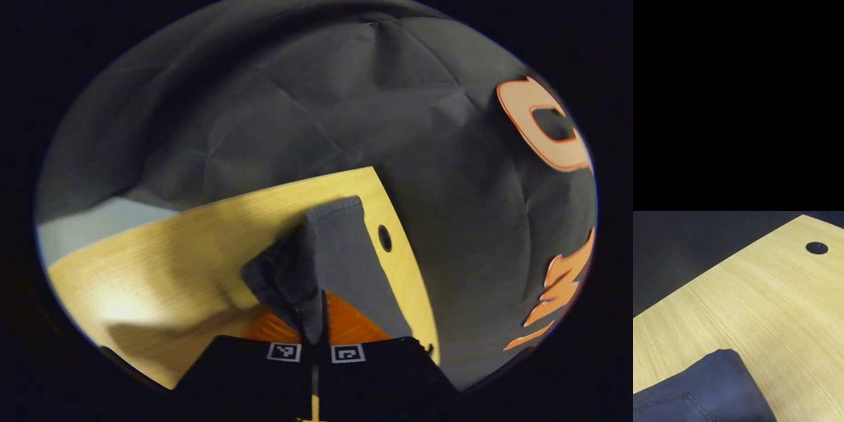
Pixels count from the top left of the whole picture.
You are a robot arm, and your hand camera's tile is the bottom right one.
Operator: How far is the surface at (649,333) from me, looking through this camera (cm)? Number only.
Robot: 45.8
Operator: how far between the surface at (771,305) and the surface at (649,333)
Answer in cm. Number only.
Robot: 26.2
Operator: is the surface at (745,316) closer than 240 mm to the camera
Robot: no
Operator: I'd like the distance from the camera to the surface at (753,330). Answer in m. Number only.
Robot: 0.396
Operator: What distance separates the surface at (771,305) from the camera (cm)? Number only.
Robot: 42.2
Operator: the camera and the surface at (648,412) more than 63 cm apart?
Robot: no
